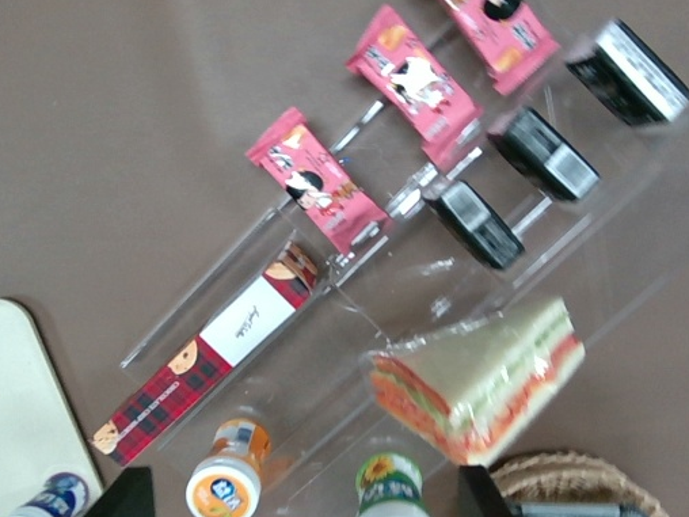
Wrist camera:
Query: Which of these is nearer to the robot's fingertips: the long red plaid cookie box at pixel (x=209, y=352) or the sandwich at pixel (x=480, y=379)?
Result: sandwich
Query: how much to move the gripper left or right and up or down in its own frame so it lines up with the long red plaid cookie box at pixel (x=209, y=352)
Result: left by 4.1 inches and down by 1.3 inches
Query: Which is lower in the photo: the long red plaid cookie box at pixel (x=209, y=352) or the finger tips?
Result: the finger tips
